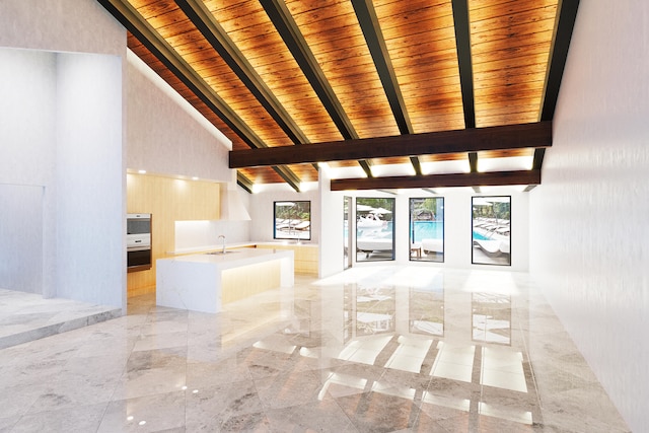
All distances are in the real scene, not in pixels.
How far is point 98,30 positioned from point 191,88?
148 cm

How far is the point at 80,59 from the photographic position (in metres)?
5.73

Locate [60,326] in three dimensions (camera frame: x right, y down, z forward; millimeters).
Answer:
(-3307, 1371, 4645)

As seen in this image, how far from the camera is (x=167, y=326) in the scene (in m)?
5.00

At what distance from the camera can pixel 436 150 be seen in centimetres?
593

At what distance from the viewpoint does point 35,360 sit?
3773mm

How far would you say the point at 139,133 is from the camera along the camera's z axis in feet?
19.4

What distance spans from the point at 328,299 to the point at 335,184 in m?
3.66

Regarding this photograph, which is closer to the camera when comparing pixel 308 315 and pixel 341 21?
pixel 341 21

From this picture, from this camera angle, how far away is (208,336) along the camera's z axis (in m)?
4.57

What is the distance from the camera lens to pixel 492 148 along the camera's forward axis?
5.64 m

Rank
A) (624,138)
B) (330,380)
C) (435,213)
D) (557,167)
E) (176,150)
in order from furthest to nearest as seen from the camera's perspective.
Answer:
(435,213), (176,150), (557,167), (330,380), (624,138)

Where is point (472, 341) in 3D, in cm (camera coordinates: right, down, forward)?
(177, 150, 446)

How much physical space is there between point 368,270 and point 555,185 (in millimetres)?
5551

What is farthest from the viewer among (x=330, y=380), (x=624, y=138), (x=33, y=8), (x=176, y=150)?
(x=176, y=150)

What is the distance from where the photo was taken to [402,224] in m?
12.0

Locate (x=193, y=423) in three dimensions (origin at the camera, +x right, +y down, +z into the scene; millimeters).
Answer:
(-927, 1461, 2619)

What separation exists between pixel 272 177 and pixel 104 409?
25.3 ft

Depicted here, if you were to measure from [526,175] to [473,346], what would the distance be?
4.97 metres

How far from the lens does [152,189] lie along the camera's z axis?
703 centimetres

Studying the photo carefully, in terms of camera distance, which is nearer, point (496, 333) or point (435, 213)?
point (496, 333)

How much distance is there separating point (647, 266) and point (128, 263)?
6.95 meters

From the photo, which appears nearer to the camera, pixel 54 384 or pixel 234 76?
pixel 54 384
